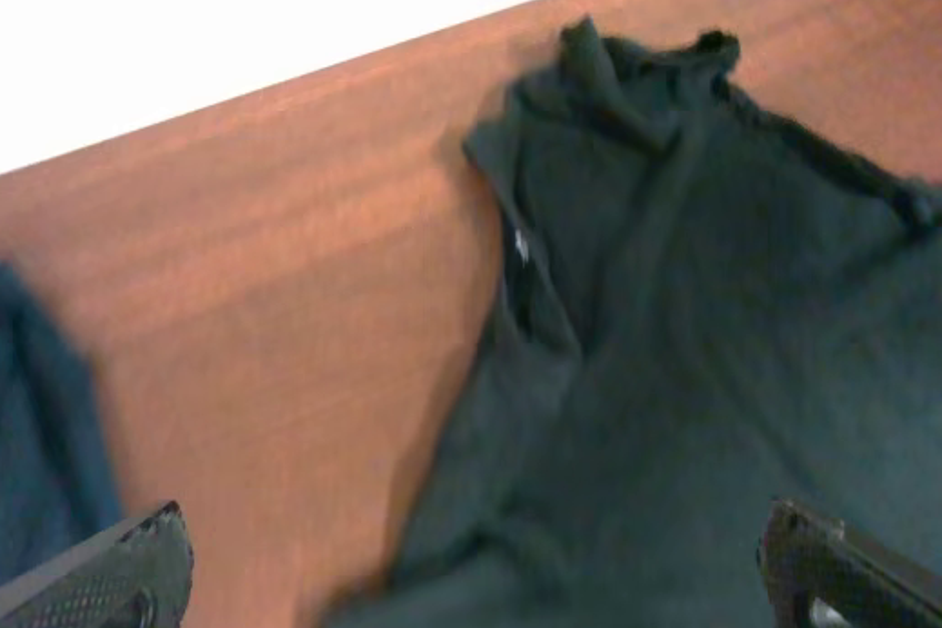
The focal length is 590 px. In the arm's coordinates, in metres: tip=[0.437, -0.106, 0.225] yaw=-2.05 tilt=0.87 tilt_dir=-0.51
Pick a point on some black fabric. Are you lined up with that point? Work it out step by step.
Black fabric: pixel (770, 336)
Spot straight below the gripper: (457, 563)
Error right in the image ≈ 0.192 m
Error up in the image ≈ 0.134 m
Image right, in the arm's axes = (cos(yaw), sin(yaw)) = (cos(-2.05), sin(-2.05)) = (-0.461, -0.887)
Image up, in the arm's axes = (-sin(yaw), cos(yaw)) = (0.887, -0.461)
Move = error right * image right + error up * image up = 0.192 * (-0.461, -0.887) + 0.134 * (0.887, -0.461) = (0.030, -0.232) m
Goal = tip + move = (0.437, -0.106) + (0.030, -0.232) = (0.467, -0.338) m
Length of the move = sqrt(0.030^2 + (-0.232)^2) = 0.234 m
Lined up (within 0.02 m)? 0.234 >= 0.02, so no
